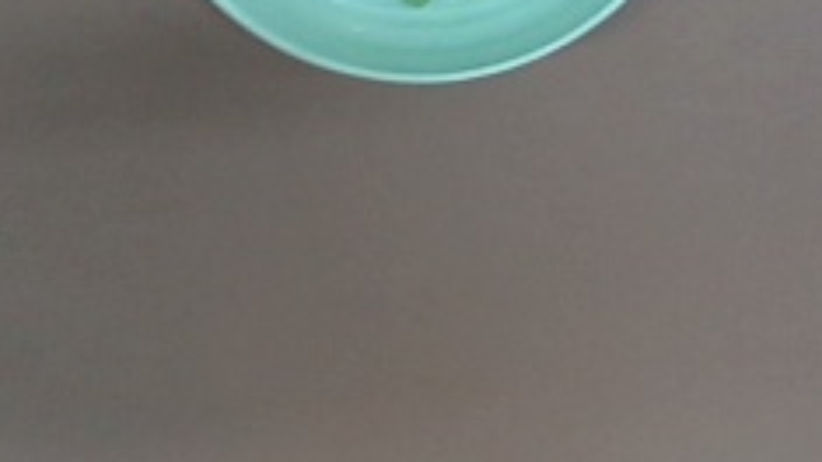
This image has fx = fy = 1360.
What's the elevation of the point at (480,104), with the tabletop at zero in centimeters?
0.0 centimeters
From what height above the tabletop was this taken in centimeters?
47.8 centimeters
